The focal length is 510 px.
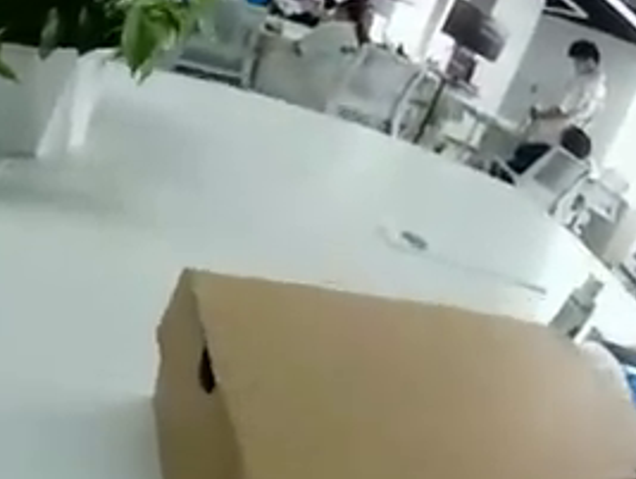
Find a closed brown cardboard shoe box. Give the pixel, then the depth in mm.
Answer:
(401, 444), 171 mm

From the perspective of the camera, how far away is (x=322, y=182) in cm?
71.7

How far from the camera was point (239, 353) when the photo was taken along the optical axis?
0.623ft

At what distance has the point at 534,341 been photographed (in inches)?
11.89

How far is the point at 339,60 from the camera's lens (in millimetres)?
2692

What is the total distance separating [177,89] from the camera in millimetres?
914

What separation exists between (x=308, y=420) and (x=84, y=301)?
0.735 ft

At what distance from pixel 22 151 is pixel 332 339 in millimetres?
437

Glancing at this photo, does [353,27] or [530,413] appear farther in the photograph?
[353,27]

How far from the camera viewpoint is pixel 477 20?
368.4 centimetres

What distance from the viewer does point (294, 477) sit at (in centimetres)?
14.3

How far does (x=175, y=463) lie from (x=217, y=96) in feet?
2.788

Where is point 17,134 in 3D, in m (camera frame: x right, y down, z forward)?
(-0.309, -0.126, 0.466)

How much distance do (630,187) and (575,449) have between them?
5628 mm

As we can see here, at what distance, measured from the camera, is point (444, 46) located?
3.888m

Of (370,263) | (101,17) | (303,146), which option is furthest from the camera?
(303,146)

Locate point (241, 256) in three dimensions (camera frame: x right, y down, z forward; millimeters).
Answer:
(-68, 15, 454)
